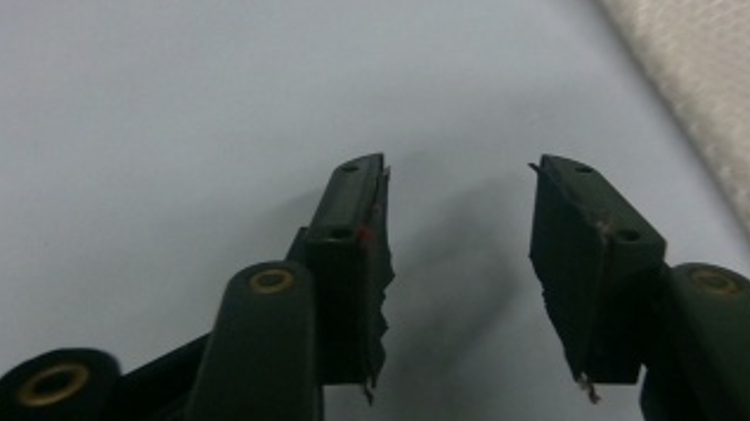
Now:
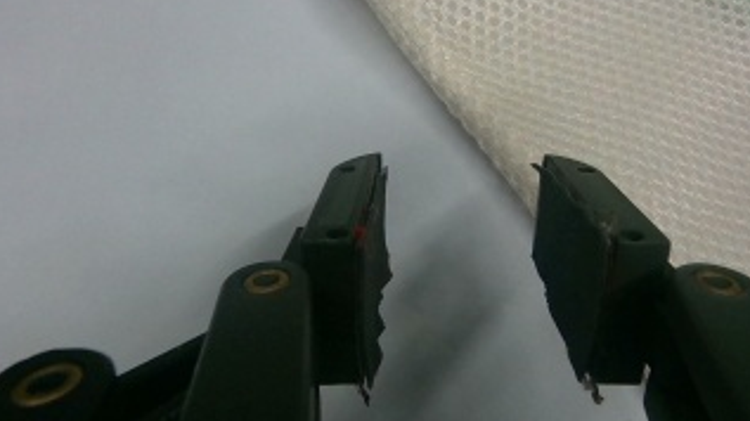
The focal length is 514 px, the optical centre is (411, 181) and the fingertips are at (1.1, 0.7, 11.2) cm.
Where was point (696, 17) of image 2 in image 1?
out of view
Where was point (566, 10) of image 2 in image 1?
out of view
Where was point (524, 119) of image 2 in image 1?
[731, 90]
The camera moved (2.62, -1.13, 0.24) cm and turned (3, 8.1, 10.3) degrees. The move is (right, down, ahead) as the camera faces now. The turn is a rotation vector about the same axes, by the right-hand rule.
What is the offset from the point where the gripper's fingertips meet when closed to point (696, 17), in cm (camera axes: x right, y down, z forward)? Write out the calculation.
In image 1: out of view, so can't triangulate
Depth ~ 15.1 cm
Right of the camera ~ 8.5 cm
Down from the camera ~ -4.9 cm
Offset = (right, down, depth) - fingertips = (8.5, -4.9, 15.1) - (1.1, 0.7, 11.2) = (7.4, -5.6, 3.9) cm
Between the fingers? no
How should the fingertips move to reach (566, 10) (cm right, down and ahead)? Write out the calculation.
In image 1: out of view, so can't triangulate
Depth ~ 14.8 cm
Right of the camera = (x - centre x) * depth / focal length = (566 - 411) * 14.8 / 514 = 4.5 cm
Down from the camera = (y - centre y) * depth / focal length = (10 - 181) * 14.8 / 514 = -4.9 cm
Offset = (right, down, depth) - fingertips = (4.5, -4.9, 14.8) - (1.1, 0.7, 11.2) = (3.4, -5.6, 3.6) cm
Between the fingers? no
